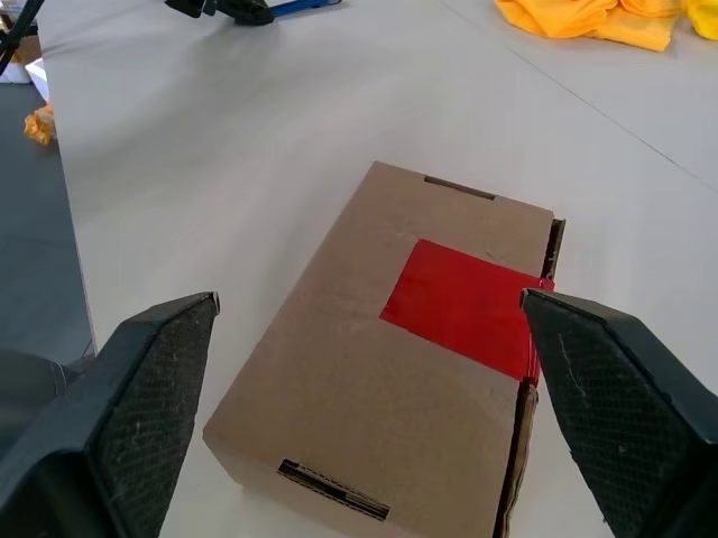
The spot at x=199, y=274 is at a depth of 10 in.
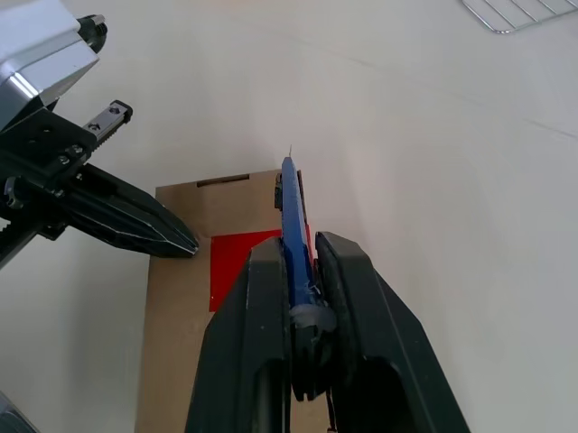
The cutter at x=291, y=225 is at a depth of 4 in.
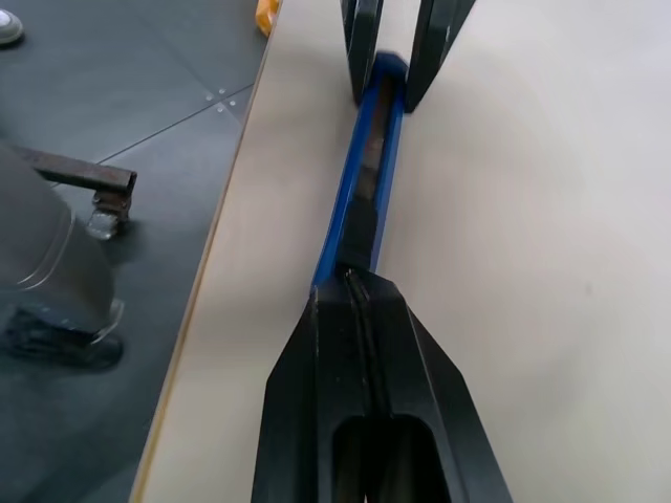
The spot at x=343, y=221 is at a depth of 4 in.
